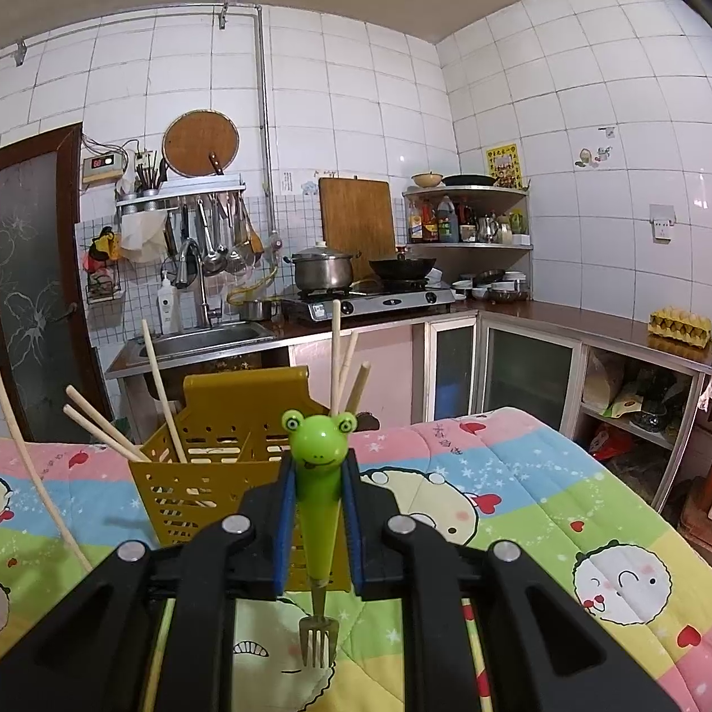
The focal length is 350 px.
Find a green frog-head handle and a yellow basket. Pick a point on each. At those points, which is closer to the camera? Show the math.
Green frog-head handle: at (316, 439), depth ≈ 10.6 cm
Yellow basket: at (232, 436), depth ≈ 28.5 cm
Comparison: 10.6 < 28.5
Answer: green frog-head handle
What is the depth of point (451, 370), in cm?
148.7
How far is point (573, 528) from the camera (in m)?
0.226
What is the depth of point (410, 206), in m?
1.824
